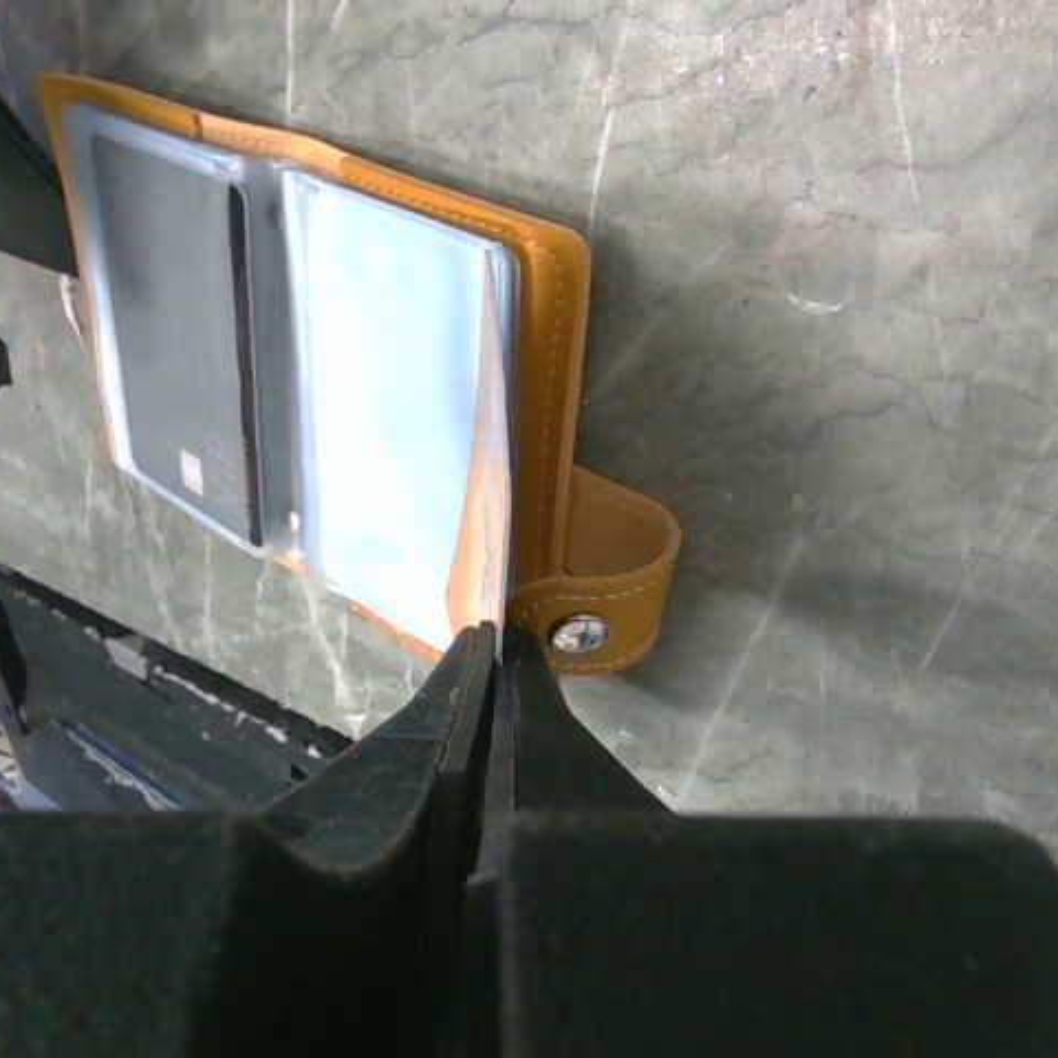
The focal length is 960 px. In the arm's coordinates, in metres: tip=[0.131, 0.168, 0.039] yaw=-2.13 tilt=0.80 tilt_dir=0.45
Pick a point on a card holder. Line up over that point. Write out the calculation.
Card holder: at (594, 538)
Going straight down, the gripper lands at: (594, 585)
Error right in the picture ≈ -0.003 m
Error up in the picture ≈ 0.008 m
Picture right, in the arm's axes = (cos(yaw), sin(yaw)) = (cos(-2.13), sin(-2.13)) = (-0.531, -0.848)
Picture up, in the arm's axes = (-sin(yaw), cos(yaw)) = (0.848, -0.531)
Move = error right × picture right + error up × picture up = -0.003 × (-0.531, -0.848) + 0.008 × (0.848, -0.531) = (0.008, -0.002) m
Goal = tip + move = (0.131, 0.168) + (0.008, -0.002) = (0.139, 0.166) m
Length of the move = √(0.008² + (-0.002)²) = 0.008 m
Lined up already (within 0.02 m)? 0.008 < 0.02, so yes
